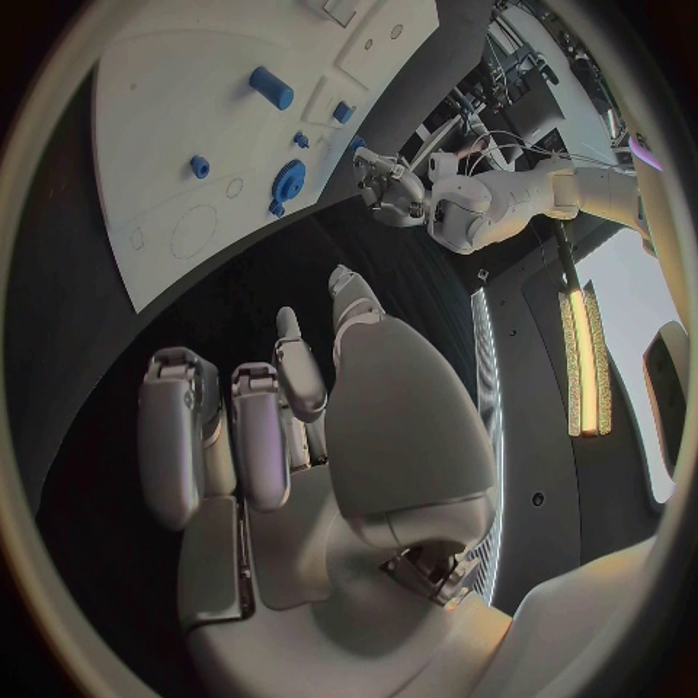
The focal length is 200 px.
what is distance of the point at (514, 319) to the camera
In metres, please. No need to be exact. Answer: 1.64
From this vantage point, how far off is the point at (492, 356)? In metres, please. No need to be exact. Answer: 1.62
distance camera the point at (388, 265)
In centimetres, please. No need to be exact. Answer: 118
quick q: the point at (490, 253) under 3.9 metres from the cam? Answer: Yes.
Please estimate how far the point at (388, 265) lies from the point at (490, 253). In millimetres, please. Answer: 2218
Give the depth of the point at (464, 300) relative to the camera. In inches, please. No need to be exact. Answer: 91
